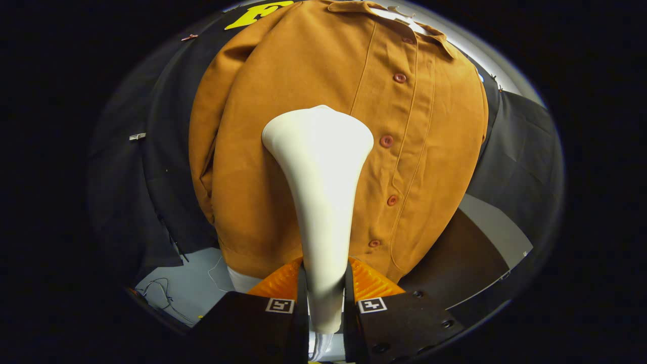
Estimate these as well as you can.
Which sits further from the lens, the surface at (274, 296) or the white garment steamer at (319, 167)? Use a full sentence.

Of the white garment steamer at (319, 167) and the surface at (274, 296), the one sitting further away is the white garment steamer at (319, 167).

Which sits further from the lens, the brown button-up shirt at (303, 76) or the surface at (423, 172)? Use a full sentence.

Of the surface at (423, 172) and the brown button-up shirt at (303, 76), the one sitting further away is the surface at (423, 172).

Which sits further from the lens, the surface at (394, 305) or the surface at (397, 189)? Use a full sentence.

Of the surface at (397, 189) and the surface at (394, 305), the one sitting further away is the surface at (397, 189).

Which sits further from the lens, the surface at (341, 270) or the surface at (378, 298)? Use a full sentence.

Of the surface at (378, 298) and the surface at (341, 270), the one sitting further away is the surface at (341, 270).

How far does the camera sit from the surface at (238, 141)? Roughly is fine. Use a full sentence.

In camera coordinates, the surface at (238, 141) has a depth of 142 millimetres.

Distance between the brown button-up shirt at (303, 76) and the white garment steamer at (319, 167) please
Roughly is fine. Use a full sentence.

As the crow flies, the brown button-up shirt at (303, 76) to the white garment steamer at (319, 167) is 116 millimetres.

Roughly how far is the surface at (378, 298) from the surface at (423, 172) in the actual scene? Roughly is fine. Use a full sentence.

The actual distance between the surface at (378, 298) and the surface at (423, 172) is close to 176 millimetres.

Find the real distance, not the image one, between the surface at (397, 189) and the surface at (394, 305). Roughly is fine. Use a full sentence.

The actual distance between the surface at (397, 189) and the surface at (394, 305) is close to 157 millimetres.

